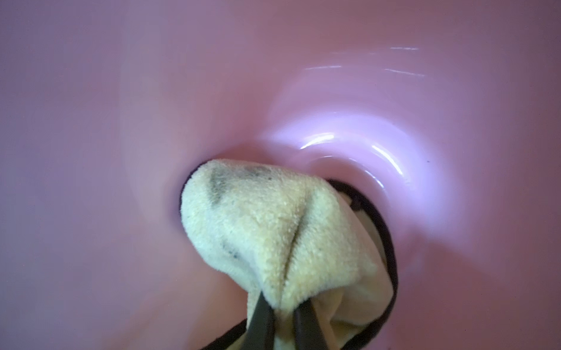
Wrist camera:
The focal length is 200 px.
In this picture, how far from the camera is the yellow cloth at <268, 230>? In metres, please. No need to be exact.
Roughly 0.09m from the viewpoint.

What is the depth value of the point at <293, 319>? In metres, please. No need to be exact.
It's about 0.08m away.

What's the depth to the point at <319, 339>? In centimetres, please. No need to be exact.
7cm from the camera.

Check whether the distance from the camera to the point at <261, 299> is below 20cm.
Yes.

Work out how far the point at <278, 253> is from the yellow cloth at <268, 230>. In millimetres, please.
~11mm

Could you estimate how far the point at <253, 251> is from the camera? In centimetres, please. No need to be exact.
Roughly 9cm from the viewpoint.

